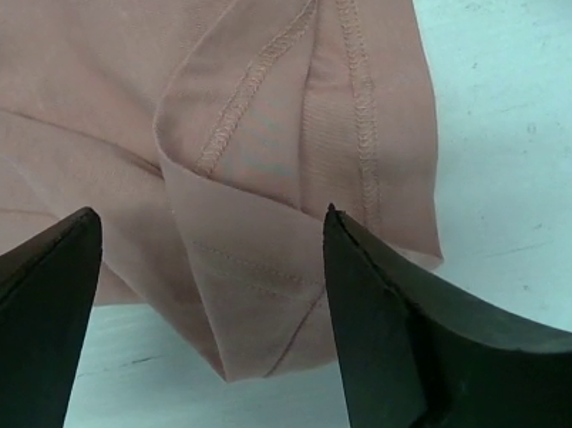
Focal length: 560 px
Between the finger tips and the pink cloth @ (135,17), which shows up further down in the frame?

the finger tips

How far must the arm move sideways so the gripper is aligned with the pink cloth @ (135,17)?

left 2.7 cm

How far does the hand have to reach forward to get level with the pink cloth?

7.3 cm

